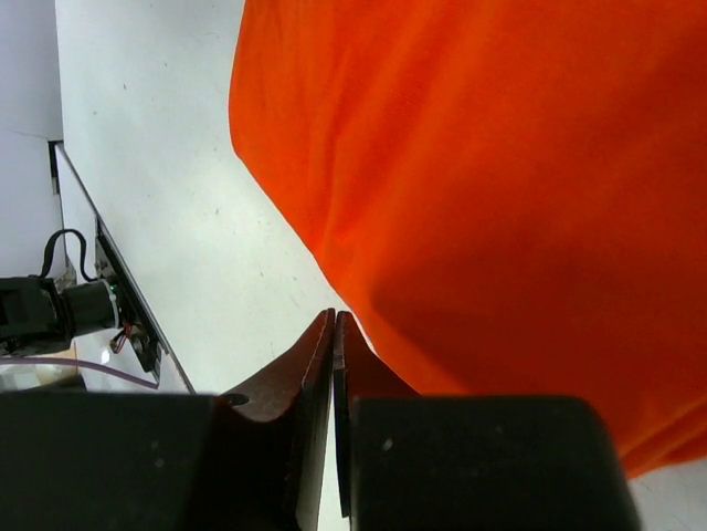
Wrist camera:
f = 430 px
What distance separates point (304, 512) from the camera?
The camera is 2.9 inches from point (304, 512).
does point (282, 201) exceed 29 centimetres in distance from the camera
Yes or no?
No.
